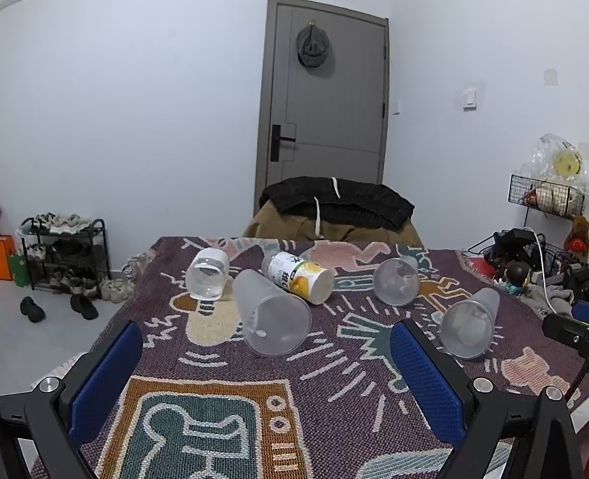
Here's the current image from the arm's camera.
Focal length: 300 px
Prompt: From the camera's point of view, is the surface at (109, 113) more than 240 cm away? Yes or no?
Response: no

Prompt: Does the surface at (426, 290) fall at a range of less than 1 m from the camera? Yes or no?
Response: yes

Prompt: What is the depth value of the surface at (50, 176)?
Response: 148.7 cm

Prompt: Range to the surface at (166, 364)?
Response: 30.3 cm

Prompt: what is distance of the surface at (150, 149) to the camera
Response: 162.3 cm

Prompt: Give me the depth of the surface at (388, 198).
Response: 90.4 cm

